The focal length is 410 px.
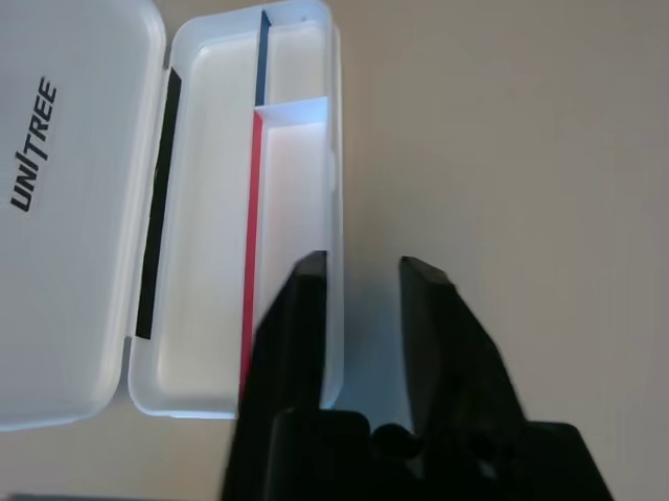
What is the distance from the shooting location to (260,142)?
0.643 ft

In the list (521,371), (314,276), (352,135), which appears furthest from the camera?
(352,135)

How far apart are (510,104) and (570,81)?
0.080 feet

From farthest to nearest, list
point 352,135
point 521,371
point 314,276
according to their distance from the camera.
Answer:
point 352,135 > point 521,371 > point 314,276

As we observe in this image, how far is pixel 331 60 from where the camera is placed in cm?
19.5

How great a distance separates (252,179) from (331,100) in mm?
50

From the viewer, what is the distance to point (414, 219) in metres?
0.166

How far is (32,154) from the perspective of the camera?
14.3cm

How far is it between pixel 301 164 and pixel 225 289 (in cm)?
6.5

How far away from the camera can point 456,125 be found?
0.566ft

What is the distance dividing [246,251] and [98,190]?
6.2 centimetres

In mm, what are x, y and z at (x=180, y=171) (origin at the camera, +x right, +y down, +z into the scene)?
(-75, -39, 202)

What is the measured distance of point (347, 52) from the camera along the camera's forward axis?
202mm

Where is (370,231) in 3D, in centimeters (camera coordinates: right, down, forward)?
(1.5, -0.9, 17.0)

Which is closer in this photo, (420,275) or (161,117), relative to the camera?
(420,275)

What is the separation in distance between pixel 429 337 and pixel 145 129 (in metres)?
0.153

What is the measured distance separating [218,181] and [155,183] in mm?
28

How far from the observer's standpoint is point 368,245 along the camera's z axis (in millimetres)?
169

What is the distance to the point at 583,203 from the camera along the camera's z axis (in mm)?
152

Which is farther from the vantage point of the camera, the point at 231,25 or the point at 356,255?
the point at 231,25

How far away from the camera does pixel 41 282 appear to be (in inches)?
5.33

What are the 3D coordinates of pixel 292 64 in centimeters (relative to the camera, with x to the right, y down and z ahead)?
(-2.1, -9.5, 20.8)

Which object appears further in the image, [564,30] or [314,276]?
[564,30]
